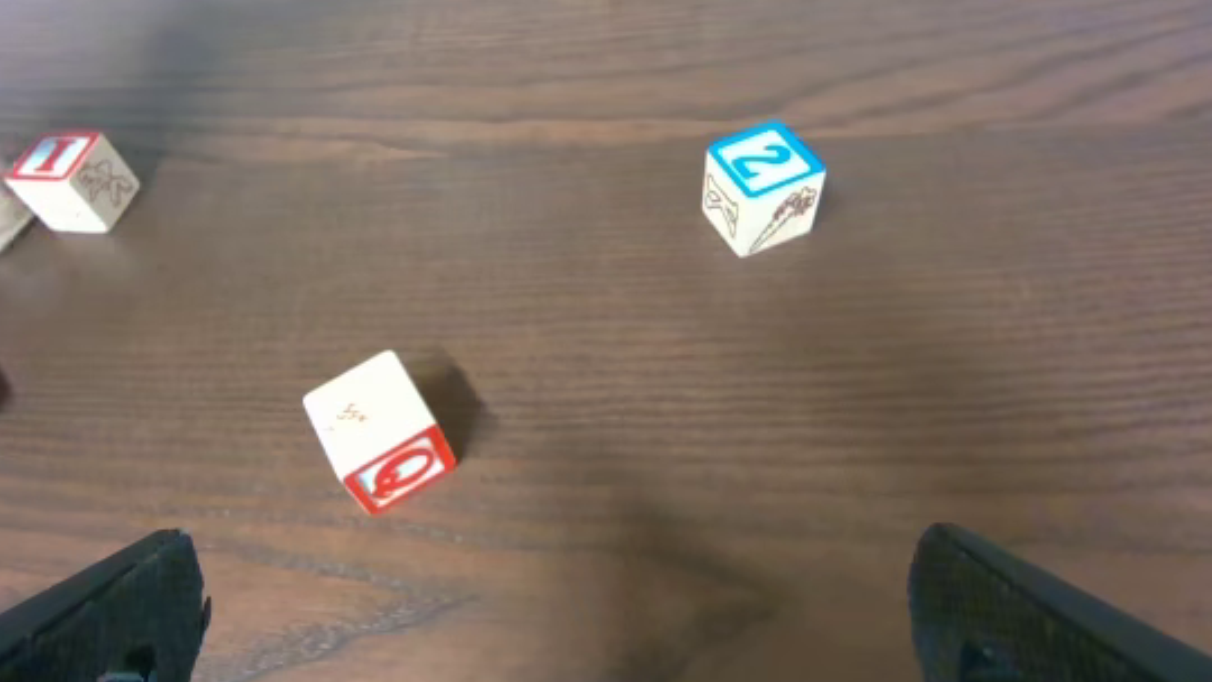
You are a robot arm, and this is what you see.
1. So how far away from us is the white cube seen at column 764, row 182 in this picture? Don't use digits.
Two hundred thirty-seven millimetres
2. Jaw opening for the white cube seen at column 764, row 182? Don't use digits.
Forty-three millimetres
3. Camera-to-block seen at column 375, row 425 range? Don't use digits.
Two hundred six millimetres
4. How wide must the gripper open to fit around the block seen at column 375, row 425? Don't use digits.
Thirty millimetres
